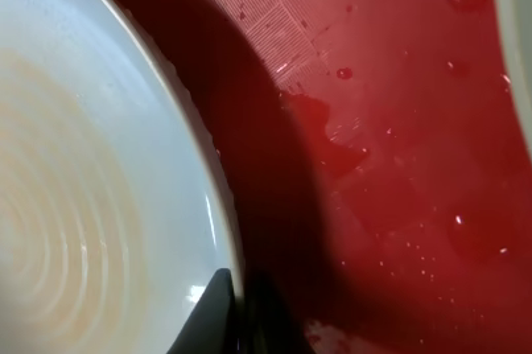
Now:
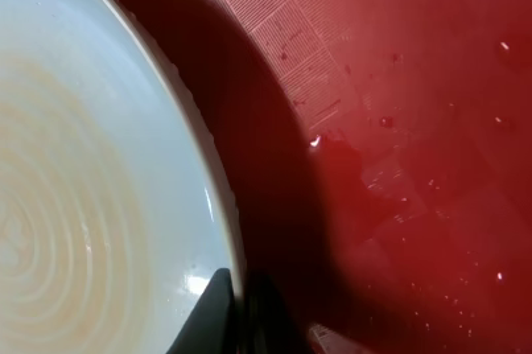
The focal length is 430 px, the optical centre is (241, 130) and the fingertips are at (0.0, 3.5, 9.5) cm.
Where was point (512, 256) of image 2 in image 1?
[469, 199]
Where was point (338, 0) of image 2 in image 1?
out of view
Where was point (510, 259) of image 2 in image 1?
[467, 202]
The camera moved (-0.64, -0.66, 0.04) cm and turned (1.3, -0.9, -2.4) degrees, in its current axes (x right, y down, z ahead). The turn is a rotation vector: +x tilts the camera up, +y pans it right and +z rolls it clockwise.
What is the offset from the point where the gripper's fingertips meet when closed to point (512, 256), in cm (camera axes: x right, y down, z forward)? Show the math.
Same point in image 1: (469, 199)
Lens distortion: small
Corrected for the turn = (469, 199) rotated by (-1.3, 0.9, 2.4) degrees = (475, 219)
Parallax in x = 475 - 512 = -37 px
Pixels from centre = 475 - 241 = 234 px
Depth = (focal length × move right - pixels from centre × move ahead) / parallax = (430 × (-0.64) - 234 × 0.04) / (-37) = (-275.2 - 9.36) / (-37) = -284.56 / (-37) = 7.7 cm
Right of the camera = (x - centre x) × depth / focal length = (512 - 241) × 7.7 / 430 = 4.9 cm
Down from the camera = (y - centre y) × depth / focal length = (256 - 130) × 7.7 / 430 = 2.3 cm
From the fingertips = (right, down, depth) - fingertips = (4.9, 2.3, 7.7) - (0.0, 3.5, 9.5) = (4.9, -1.2, -1.8) cm
Between the fingers? no
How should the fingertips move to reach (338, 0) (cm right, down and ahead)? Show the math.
Same point in image 1: out of view, so can't triangulate
Depth ≈ 8.4 cm
Right of the camera = (x - centre x) × depth / focal length = (338 - 241) × 8.4 / 430 = 1.9 cm
Down from the camera = (y - centre y) × depth / focal length = (0 - 130) × 8.4 / 430 = -2.5 cm
From the fingertips = (right, down, depth) - fingertips = (1.9, -2.5, 8.4) - (0.0, 3.5, 9.5) = (1.9, -6.0, -1.1) cm
Between the fingers? no
